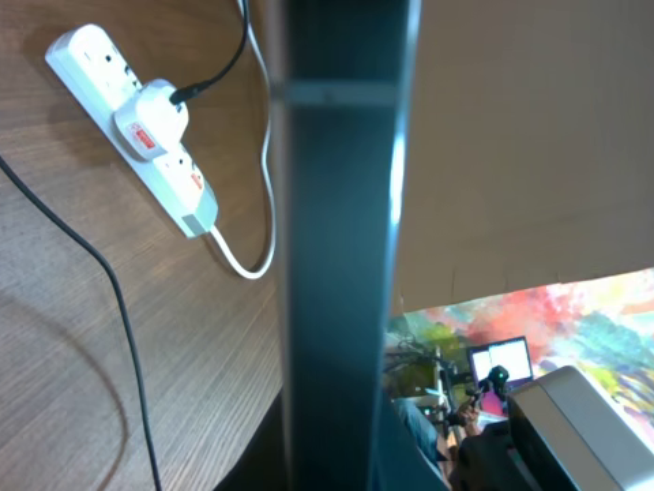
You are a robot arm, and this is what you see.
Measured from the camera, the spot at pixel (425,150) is 86.1 cm away.
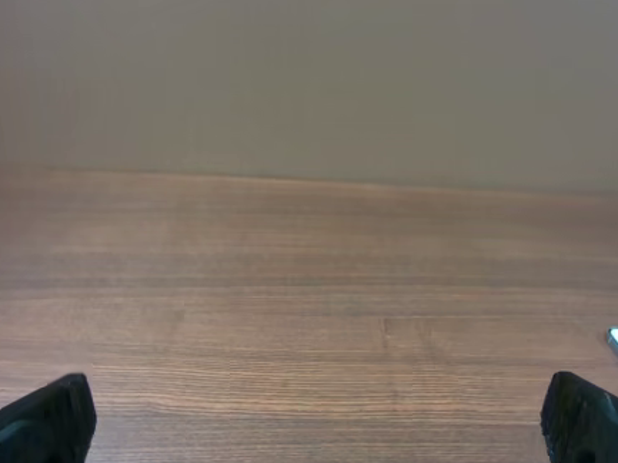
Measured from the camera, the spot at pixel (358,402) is 31.1 cm away.
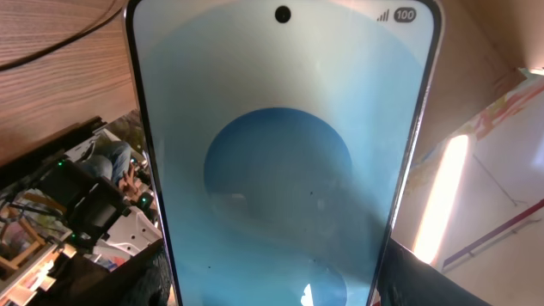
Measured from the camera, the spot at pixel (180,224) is 8.0 cm away.
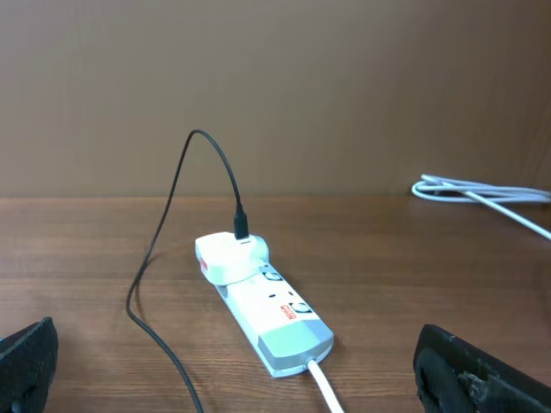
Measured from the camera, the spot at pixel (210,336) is 34.5 cm away.
